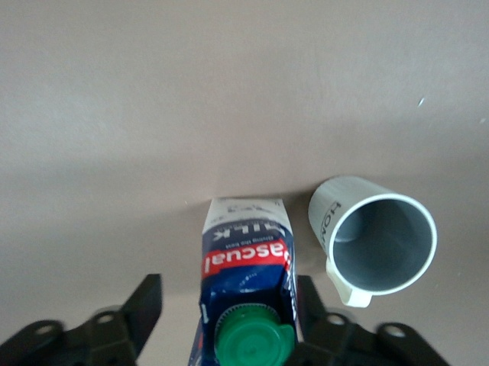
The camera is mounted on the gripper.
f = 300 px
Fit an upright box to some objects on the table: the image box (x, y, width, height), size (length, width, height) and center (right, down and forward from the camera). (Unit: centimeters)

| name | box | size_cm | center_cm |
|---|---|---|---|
| white mug | [309, 176, 128, 131] | [9.2, 8.2, 9.7] | [10.6, 4.3, 27.0] |

